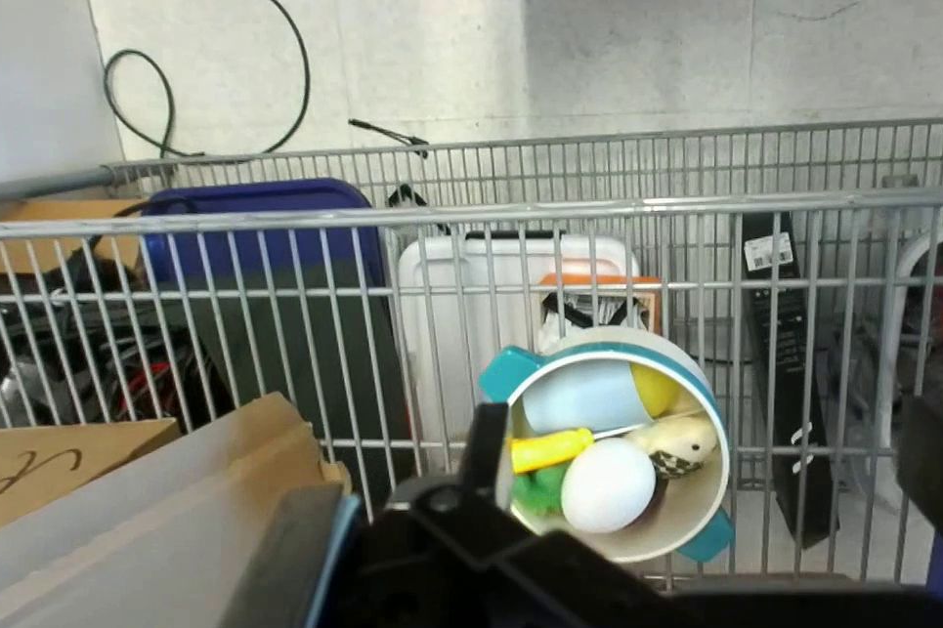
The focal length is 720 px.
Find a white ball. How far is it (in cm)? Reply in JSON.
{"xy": [608, 480], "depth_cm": 35.7}
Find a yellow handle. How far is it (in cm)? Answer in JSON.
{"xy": [538, 452], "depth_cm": 37.0}
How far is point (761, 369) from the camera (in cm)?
91.4
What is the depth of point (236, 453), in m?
0.428
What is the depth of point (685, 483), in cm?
40.2
